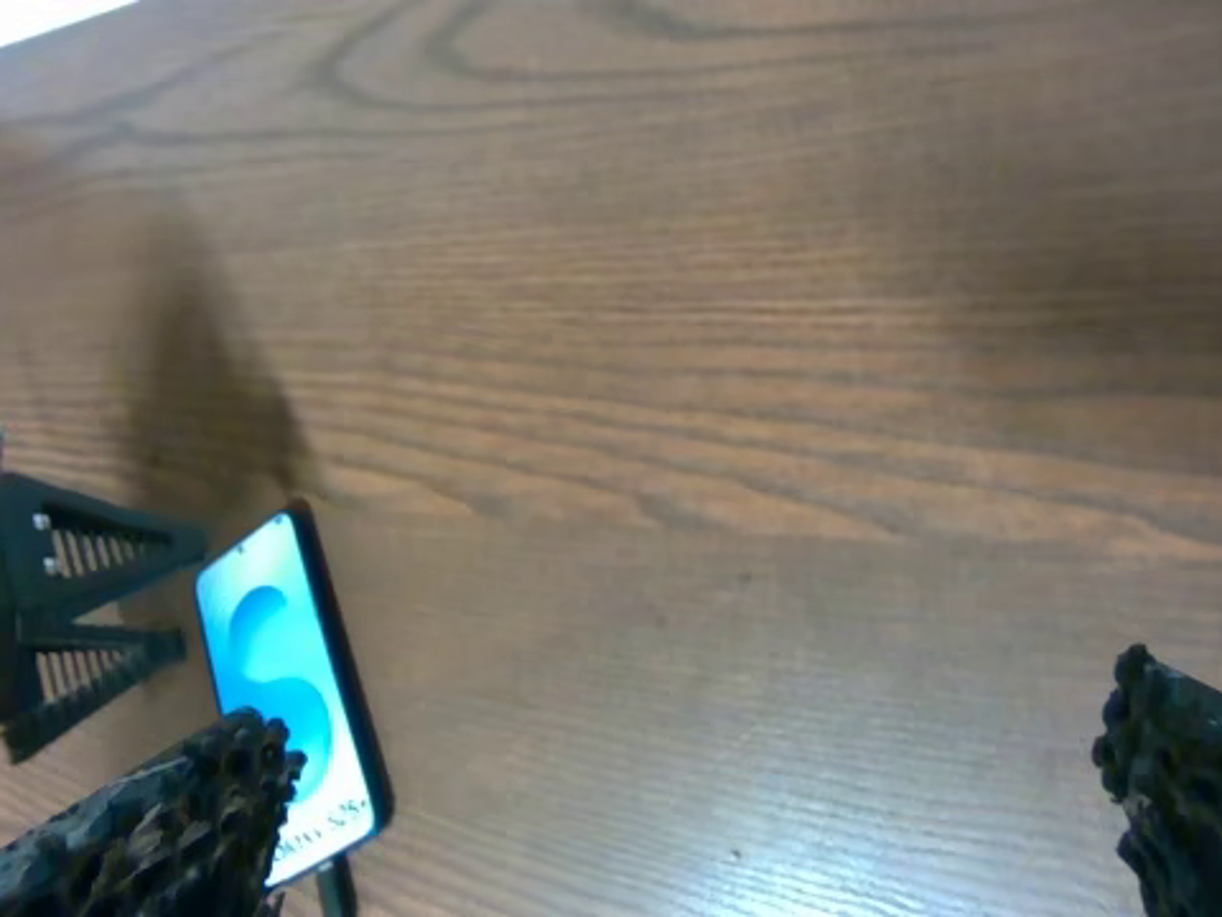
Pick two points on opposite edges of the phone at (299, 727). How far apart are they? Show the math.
Physical size ~ 15.3 cm
Edges: (247, 537), (334, 853)
Apparent size = sqrt((334 - 247)**2 + (853 - 537)**2) = 328 px
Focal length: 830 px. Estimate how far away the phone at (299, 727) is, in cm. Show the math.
Depth = focal length * physical size / apparent size = 830 * 15.3 / 328 = 38.7 cm
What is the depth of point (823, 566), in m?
0.295
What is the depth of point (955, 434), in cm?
28.6
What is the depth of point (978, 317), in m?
0.291
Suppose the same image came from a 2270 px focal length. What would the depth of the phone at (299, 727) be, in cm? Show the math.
Depth = focal length * physical size / apparent size = 2270 * 15.3 / 328 = 105.9 cm
